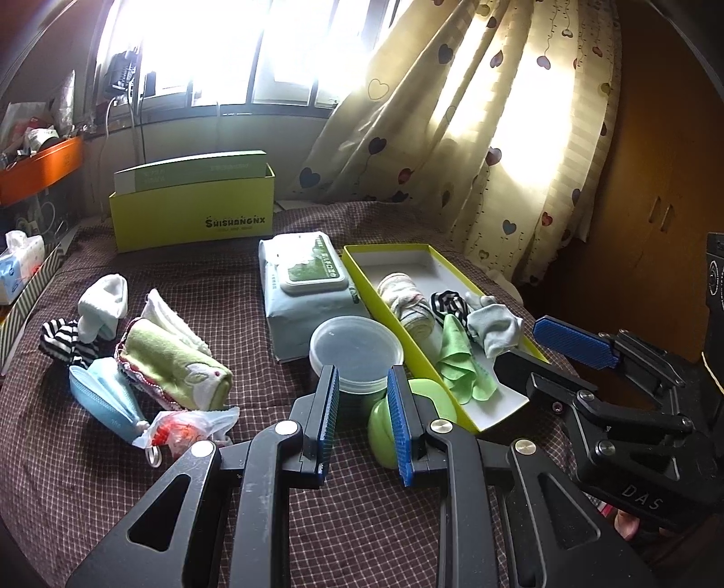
[request] How far are pixel 247,230 and pixel 462,279 from each other? [millimeters] Don't use digits.
[reply] Three hundred thirty-eight millimetres
[request] What's the z-distance of pixel 401,255 from the camera? [millimeters] Don't use digits.
[reply] Four hundred twenty-three millimetres
[request] Determine whether pixel 431,206 is positioned farther from the camera than pixel 254,139. (Y/N)
[reply] Y
[request] Compute the depth of pixel 247,230 in camera coordinates. [millimeters] Don't use digits.
[reply] Four hundred four millimetres
[request] For this image, determine the depth of pixel 510,237. [millimeters] Don't use digits.
[reply] Seven hundred ninety-eight millimetres
[request] At what distance from the camera does pixel 462,279 appear? [millimeters] Don't use digits.
[reply] Three hundred eighty-six millimetres
